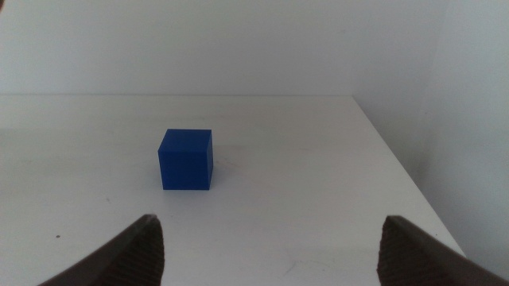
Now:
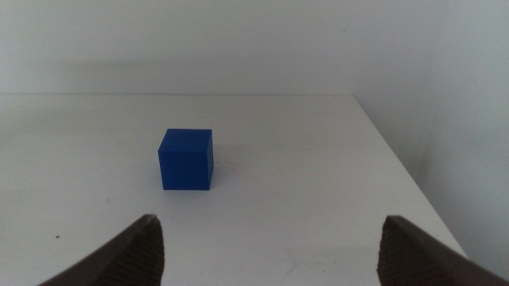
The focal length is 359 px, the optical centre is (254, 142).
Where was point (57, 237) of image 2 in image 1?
[58, 236]
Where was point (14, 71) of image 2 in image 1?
[14, 71]
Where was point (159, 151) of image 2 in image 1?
[159, 151]
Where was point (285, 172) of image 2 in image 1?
[285, 172]
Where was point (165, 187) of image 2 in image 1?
[164, 187]
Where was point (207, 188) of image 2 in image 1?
[207, 188]
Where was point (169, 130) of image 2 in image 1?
[168, 130]
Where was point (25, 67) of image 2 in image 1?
[25, 68]
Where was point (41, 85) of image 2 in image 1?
[41, 85]
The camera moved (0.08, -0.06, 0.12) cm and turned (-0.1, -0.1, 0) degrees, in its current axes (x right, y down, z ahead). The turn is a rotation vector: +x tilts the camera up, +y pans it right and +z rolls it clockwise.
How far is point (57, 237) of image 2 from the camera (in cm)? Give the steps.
Same point in image 1: (58, 236)
Lens distortion: small
With the camera's turn undone = (58, 236) rotated by (0.1, 0.1, 0) degrees = (59, 235)
Shift in x = 59 − 57 = 2 px, too small to triangulate
Depth by eye ≈ 33.8 cm
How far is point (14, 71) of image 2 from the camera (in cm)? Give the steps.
Same point in image 1: (14, 71)
Lens distortion: small
With the camera's turn undone = (14, 71) rotated by (0.1, 0.1, 0) degrees = (15, 70)
Shift in x = 15 − 14 = 1 px, too small to triangulate
Depth by eye ≈ 63.2 cm
